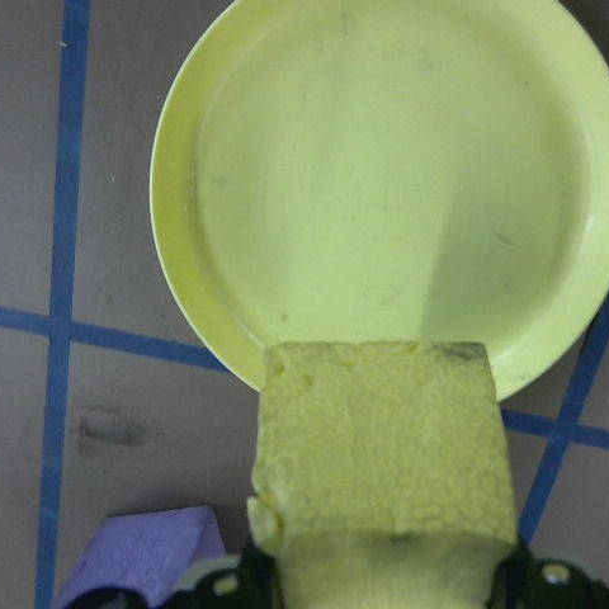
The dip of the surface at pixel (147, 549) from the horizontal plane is 90 deg.
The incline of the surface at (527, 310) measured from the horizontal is 28 deg.
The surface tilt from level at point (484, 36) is 20 deg.
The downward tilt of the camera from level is 70 deg.
